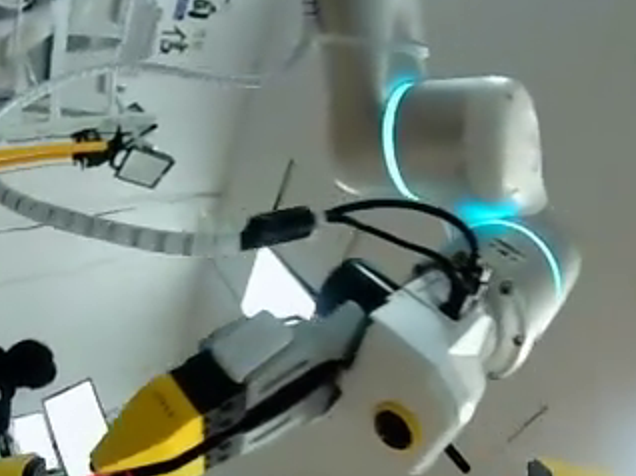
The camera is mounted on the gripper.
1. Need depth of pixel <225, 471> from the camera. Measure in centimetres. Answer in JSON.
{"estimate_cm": 373.6}
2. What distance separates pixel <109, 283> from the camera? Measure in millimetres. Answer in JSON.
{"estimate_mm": 2773}
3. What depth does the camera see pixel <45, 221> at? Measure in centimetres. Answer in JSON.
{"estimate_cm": 14.6}
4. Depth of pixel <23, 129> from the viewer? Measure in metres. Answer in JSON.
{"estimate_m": 1.295}
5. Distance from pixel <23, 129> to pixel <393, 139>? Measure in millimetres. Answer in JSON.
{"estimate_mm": 1577}
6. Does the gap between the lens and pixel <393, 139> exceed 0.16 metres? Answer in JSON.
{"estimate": true}
